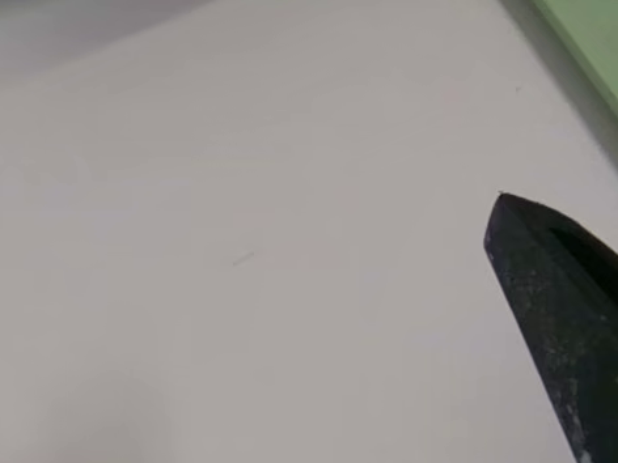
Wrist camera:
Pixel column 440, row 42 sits 37.5 cm from the camera.
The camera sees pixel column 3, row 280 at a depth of 34.1 cm.
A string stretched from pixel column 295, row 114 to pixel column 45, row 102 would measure 11.6 cm.
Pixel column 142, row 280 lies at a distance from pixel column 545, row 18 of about 19.4 cm.
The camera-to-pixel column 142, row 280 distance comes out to 33.8 cm.
